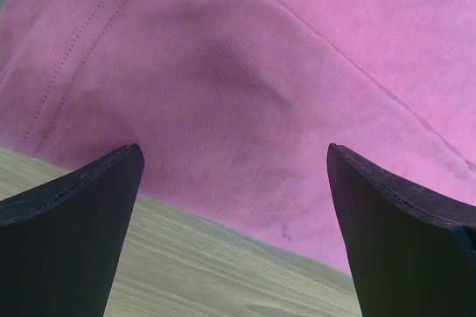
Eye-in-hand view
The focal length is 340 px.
Which way should the end effector shift to line up with the hem near <93, 31>, left or right? -> left
Project the fingertip-to-hem near <93, 31> vector onto the approach axis: how long is it in cm? Number only. -> 3.3
